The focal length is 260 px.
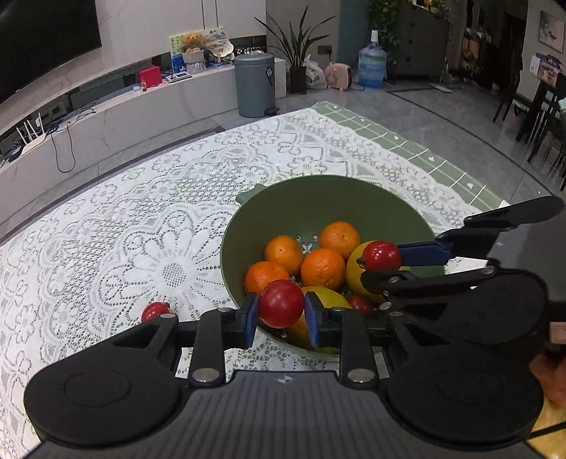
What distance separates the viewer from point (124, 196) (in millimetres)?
400

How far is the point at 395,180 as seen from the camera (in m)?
0.411

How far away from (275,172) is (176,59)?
159.2 cm

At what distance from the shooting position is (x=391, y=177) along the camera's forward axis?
1.372 feet

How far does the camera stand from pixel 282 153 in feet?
1.537

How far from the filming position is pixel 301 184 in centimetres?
28.3

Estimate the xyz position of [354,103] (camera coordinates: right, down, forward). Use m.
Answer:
(0.529, -0.991, 1.753)

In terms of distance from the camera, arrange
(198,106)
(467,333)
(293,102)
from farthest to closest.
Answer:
1. (293,102)
2. (198,106)
3. (467,333)

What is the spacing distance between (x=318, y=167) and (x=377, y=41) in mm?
2358

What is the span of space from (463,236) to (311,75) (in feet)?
6.980

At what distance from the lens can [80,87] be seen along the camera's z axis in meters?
1.111

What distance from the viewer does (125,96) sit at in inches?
49.26

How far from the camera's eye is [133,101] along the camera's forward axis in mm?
1215

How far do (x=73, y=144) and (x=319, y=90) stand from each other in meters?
1.875

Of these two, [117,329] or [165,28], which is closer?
[117,329]

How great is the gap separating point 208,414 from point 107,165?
1670 mm

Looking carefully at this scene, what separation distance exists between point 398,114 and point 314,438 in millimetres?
2042

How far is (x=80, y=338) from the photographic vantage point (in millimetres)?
227

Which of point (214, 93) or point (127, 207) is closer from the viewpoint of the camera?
point (127, 207)

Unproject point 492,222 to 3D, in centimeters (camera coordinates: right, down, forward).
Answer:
(13.5, -0.8, 13.2)

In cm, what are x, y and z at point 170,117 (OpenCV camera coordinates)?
(-71.2, -74.4, 142.5)

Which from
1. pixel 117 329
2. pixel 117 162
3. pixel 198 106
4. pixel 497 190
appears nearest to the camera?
pixel 117 329

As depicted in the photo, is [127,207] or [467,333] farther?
[127,207]
